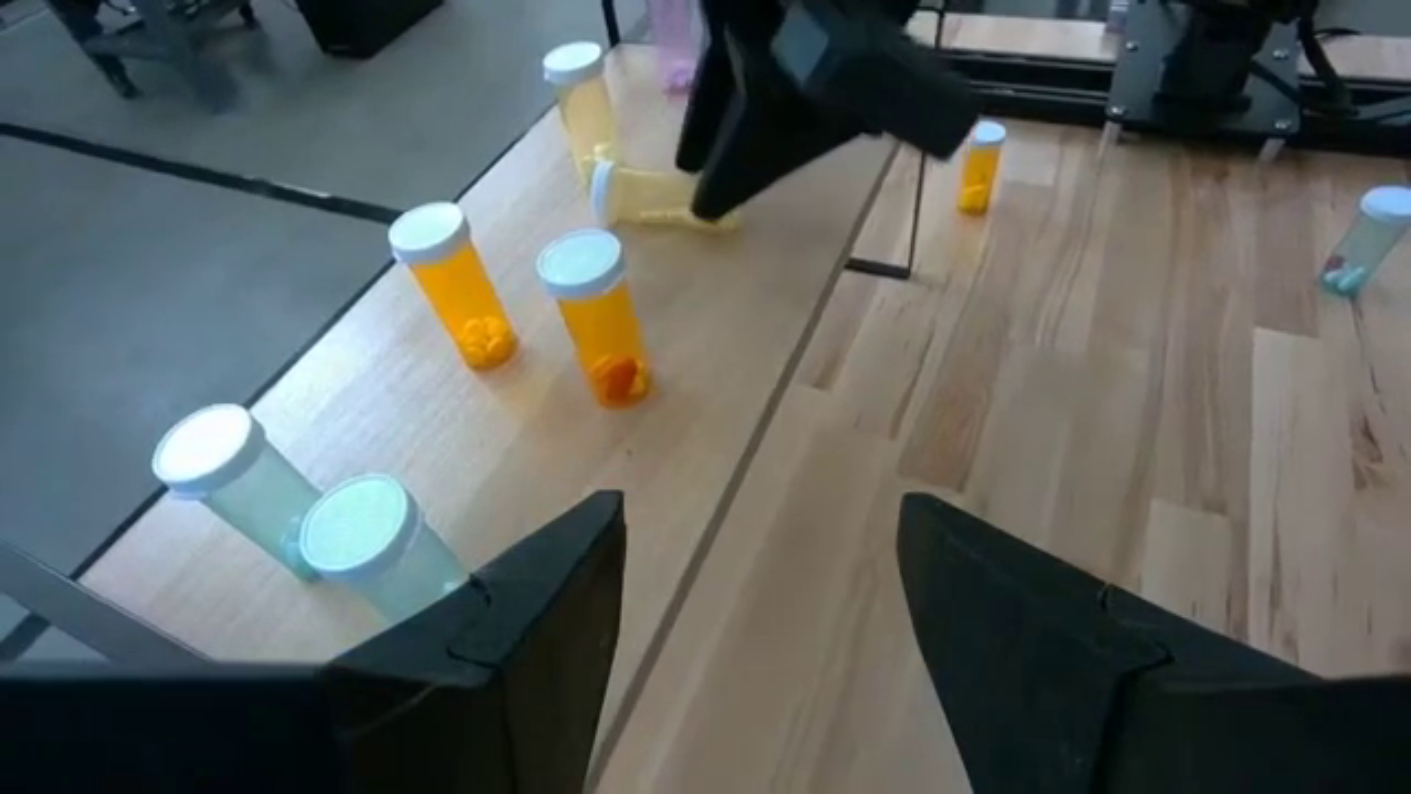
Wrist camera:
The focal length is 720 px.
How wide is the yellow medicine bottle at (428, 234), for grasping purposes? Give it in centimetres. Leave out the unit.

2.2

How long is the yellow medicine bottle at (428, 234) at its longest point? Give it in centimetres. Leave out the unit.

6.4

